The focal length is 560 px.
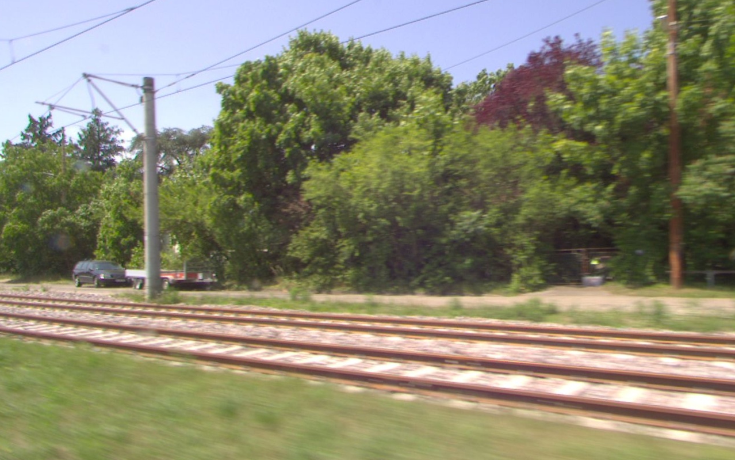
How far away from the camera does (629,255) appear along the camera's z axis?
17.3m

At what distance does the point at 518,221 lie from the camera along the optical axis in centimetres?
1898

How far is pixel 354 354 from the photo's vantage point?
828 centimetres

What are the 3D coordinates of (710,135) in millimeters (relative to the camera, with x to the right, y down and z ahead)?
(11426, -3063, 17786)

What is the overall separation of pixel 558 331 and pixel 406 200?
11.9m

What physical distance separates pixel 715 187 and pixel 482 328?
857cm

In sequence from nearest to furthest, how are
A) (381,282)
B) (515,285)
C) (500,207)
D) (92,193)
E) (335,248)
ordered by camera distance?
(515,285) < (500,207) < (381,282) < (335,248) < (92,193)

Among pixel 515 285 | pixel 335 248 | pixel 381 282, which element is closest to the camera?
pixel 515 285

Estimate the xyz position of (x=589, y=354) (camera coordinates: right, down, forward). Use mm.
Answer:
(3179, 1712, 7760)

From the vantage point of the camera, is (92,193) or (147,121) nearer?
(147,121)

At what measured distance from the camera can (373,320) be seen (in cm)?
1234

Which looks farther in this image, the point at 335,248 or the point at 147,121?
the point at 335,248

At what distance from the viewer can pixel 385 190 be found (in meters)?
19.1

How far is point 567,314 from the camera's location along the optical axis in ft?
35.8

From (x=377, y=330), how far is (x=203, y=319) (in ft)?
16.7

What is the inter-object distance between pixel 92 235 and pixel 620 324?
45590mm

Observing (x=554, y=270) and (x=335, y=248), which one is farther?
(x=335, y=248)

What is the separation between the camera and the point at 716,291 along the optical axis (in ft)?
49.8

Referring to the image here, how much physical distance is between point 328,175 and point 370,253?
3.47 meters

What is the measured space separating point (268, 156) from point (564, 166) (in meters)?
12.5

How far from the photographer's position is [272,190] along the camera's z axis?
89.4ft

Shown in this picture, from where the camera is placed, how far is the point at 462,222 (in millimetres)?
20361

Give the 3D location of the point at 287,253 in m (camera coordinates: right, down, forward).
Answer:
(-3.45, 0.99, 25.45)
